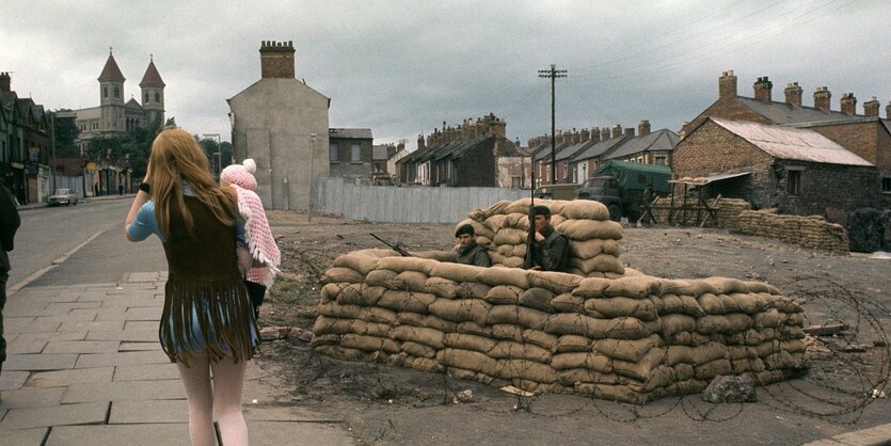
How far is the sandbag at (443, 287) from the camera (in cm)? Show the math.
Edge pixels: (425, 282), (457, 290)
Real size ≈ 29.5 cm
Size in pixels = √((457 - 425)² + (290 - 282)²) = 33 px
Focal length ≈ 680 px
Depth = focal length · real size / size in pixels = 680 · 29.5 / 33 = 607.9 cm
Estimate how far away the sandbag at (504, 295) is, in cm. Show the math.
Edge pixels: (488, 291), (523, 291)
Real size ≈ 29.7 cm
Size in pixels = 523 - 488 = 35 px
Depth = focal length · real size / size in pixels = 680 · 29.7 / 35 = 577.0 cm
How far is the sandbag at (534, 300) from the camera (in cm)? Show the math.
Edge pixels: (519, 299), (552, 307)
Real size ≈ 28.4 cm
Size in pixels = √((552 - 519)² + (307 - 299)²) = 34 px
Depth = focal length · real size / size in pixels = 680 · 28.4 / 34 = 568.0 cm
